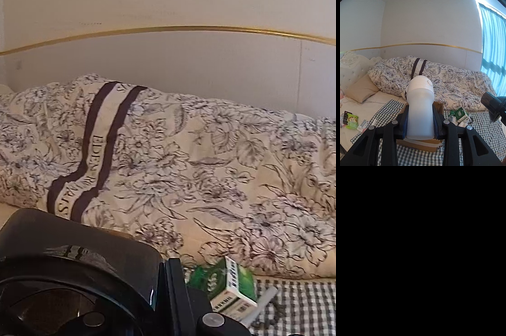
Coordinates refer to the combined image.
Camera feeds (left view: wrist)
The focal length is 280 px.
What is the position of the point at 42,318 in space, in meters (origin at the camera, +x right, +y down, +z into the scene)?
(-0.047, 0.056, 0.087)

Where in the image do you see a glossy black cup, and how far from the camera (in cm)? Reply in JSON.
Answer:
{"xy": [71, 279], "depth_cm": 7.6}

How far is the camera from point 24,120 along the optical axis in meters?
0.962

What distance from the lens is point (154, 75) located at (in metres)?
1.346

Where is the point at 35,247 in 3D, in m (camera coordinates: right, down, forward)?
(-0.043, 0.025, 0.081)

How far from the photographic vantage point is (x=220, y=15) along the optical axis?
3.809 ft

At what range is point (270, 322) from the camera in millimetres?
450

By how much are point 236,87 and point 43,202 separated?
97.9 cm

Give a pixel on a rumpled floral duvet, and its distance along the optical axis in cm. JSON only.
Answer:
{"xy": [243, 188], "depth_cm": 73.1}

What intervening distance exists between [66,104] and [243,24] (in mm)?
857

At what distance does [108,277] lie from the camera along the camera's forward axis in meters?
0.082

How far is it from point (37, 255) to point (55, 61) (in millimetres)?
1659

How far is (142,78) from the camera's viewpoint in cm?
136.7

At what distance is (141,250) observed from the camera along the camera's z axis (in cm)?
10.4

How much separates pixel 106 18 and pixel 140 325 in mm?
1529

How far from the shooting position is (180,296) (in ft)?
0.280

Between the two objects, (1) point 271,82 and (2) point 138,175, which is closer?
(2) point 138,175

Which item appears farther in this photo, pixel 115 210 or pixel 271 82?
pixel 271 82

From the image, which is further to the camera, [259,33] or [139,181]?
[259,33]
